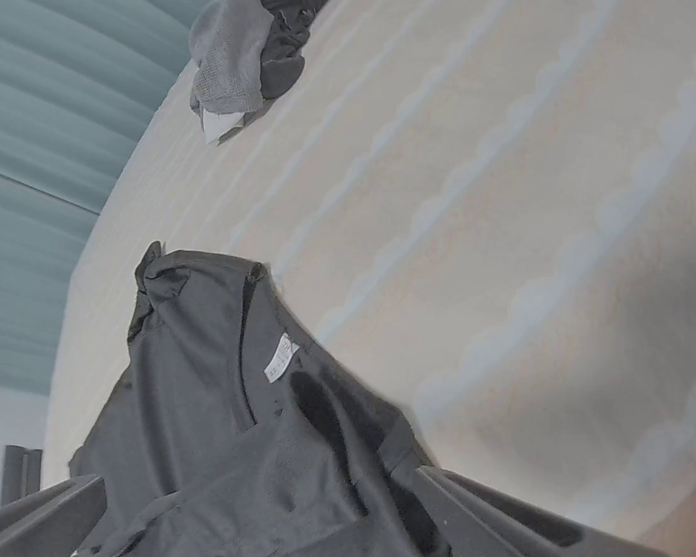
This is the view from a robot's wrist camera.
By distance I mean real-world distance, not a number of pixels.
Pixel (356, 55) lies at a distance from pixel (312, 104) of about 7 cm.
Pixel (505, 228) lies at a distance from pixel (89, 111) of about 166 cm.
Pixel (531, 474) lies at a distance from pixel (202, 170) of about 49 cm.
The estimated depth of pixel (89, 111) from the camera is 107 cm.
Along the camera's viewing axis, pixel (202, 170) is 44 cm out.
From where the picture was taken, pixel (312, 104) is about 31 cm away.
The range from the camera to pixel (487, 425) is 13 cm.
Between pixel (531, 474) and pixel (505, 228), the one closer to the camera is pixel (531, 474).
